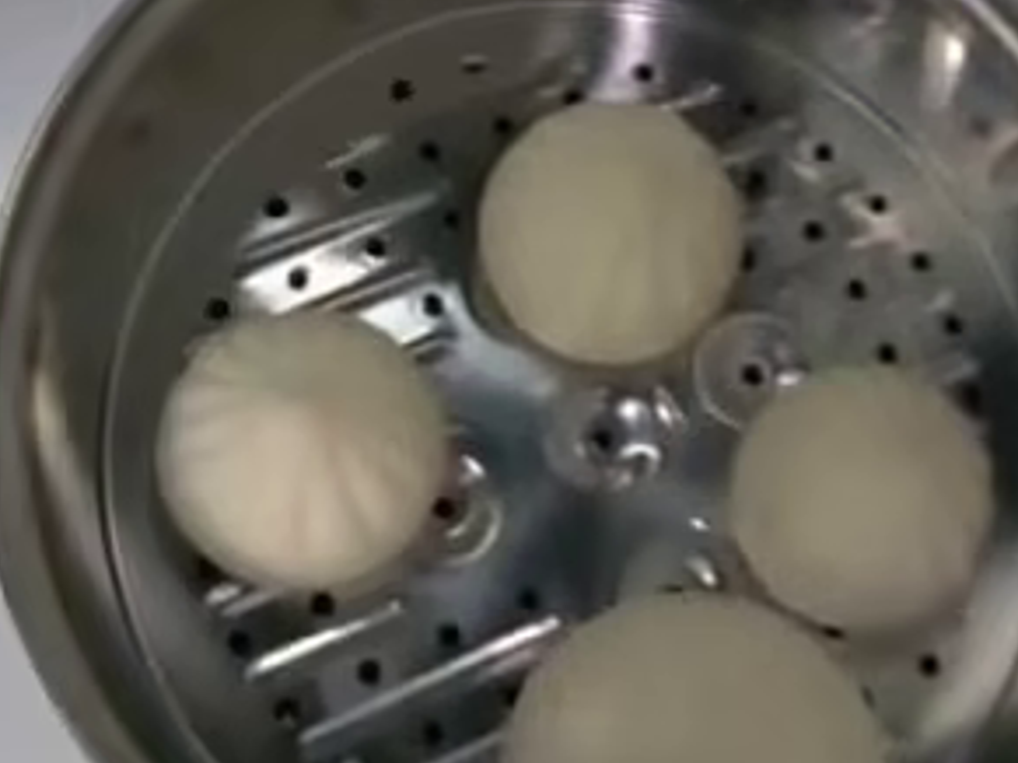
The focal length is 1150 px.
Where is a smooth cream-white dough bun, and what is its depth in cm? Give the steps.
Pixel: (606, 208)
Endpoints: (610, 106), (610, 365)
Span in pixels = 365 - 106 = 259 px
Physical span ~ 7.1 cm
Depth = focal length * physical span / span in pixels = 1150 * 7.1 / 259 = 31.5 cm
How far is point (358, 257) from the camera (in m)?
0.34
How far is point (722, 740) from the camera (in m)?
0.24
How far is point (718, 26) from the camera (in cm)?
35.9
